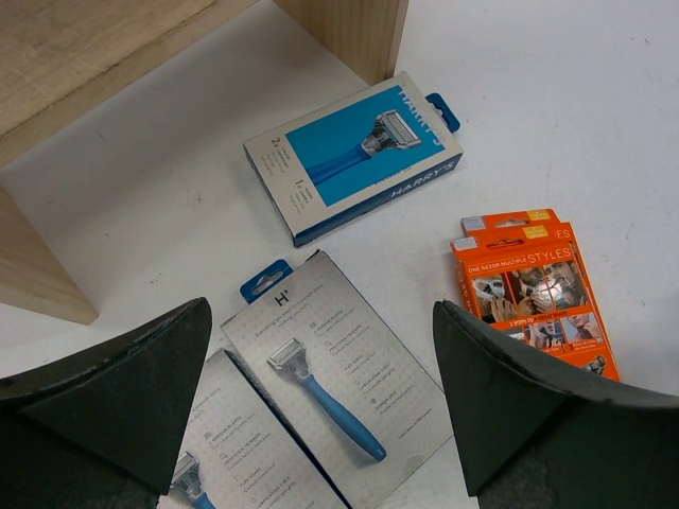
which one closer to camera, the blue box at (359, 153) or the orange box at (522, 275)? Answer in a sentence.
Looking at the blue box at (359, 153) and the orange box at (522, 275), what sits nearer the lens is the orange box.
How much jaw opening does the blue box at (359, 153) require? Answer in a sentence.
The breadth of the blue box at (359, 153) is about 11.6 centimetres.
